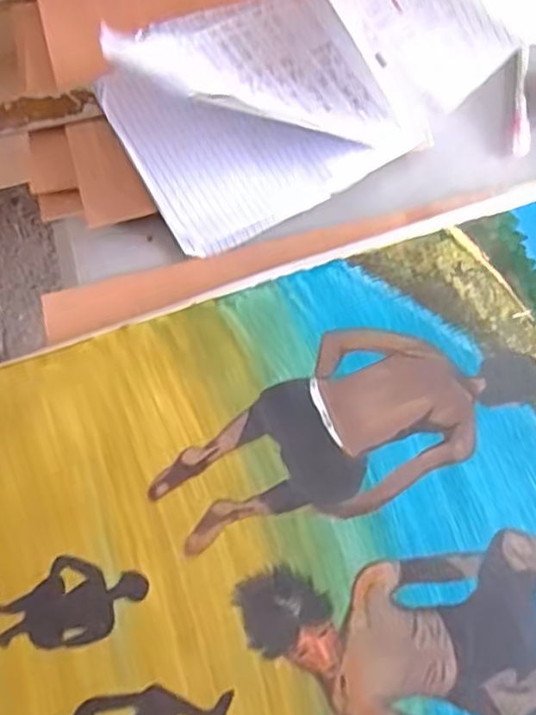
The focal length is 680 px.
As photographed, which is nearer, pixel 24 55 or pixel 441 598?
pixel 441 598

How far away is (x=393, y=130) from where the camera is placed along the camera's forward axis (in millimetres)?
640

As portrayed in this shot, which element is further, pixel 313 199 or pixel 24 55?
pixel 24 55

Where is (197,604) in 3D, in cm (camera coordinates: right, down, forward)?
(-5.5, 19.5, 55.9)

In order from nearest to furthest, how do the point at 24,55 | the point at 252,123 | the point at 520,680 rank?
the point at 520,680 → the point at 252,123 → the point at 24,55

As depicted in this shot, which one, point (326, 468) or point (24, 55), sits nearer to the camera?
point (326, 468)

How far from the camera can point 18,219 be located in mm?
1427

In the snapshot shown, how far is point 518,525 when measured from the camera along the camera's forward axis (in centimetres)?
55.9

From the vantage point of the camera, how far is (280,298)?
594 millimetres

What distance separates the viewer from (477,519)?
0.56 meters

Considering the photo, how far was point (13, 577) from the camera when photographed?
568 millimetres

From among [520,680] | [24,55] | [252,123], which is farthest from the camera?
[24,55]

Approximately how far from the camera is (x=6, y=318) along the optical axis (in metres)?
1.39

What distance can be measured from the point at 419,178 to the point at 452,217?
0.07m

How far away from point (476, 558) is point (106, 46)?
0.53 metres

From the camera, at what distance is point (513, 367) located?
1.939 feet

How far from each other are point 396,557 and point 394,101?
1.359 feet

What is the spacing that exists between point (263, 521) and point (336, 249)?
0.25 metres

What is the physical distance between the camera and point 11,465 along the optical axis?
0.58 meters

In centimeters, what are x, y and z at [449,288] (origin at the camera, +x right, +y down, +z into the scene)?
(16.4, -6.3, 60.6)

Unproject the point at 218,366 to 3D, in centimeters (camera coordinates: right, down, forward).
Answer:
(-4.2, 0.7, 58.7)

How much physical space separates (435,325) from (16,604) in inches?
16.38

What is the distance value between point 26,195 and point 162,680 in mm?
1144
